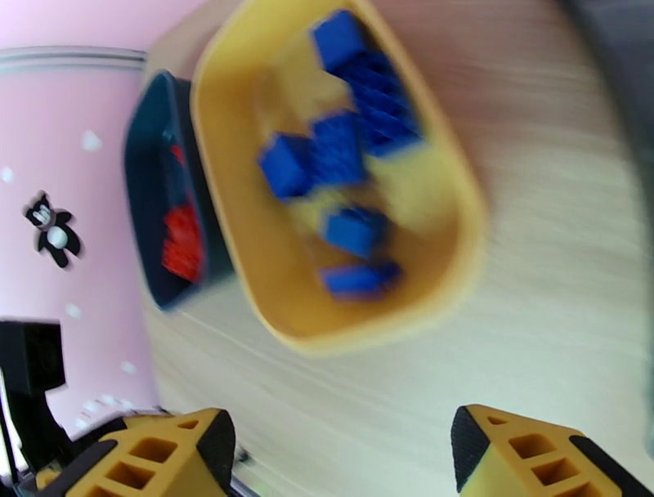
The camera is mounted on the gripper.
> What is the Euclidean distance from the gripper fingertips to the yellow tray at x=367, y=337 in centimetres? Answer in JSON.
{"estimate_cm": 8.3}
